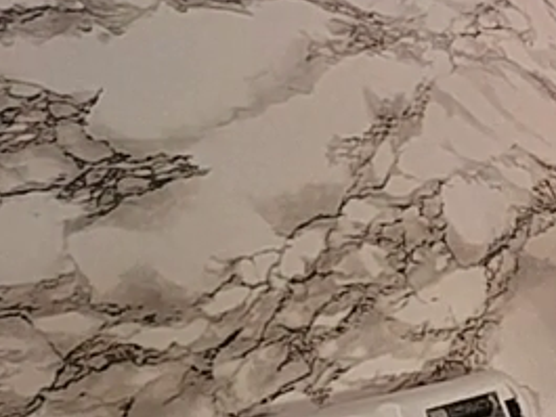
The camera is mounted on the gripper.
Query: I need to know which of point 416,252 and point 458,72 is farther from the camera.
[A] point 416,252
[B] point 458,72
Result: B
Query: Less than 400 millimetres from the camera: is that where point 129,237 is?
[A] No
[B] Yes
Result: B
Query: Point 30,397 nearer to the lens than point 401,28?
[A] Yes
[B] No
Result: A
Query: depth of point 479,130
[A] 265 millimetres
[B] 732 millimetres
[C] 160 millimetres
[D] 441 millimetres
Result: D
